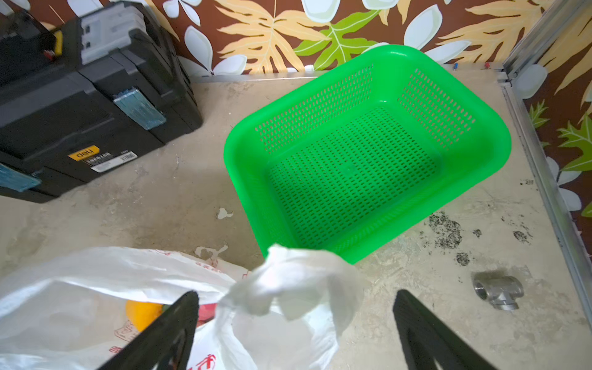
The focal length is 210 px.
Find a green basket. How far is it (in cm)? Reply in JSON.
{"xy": [360, 152], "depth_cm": 40.3}
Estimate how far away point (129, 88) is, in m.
0.349
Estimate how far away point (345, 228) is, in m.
0.355
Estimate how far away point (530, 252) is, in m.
0.312
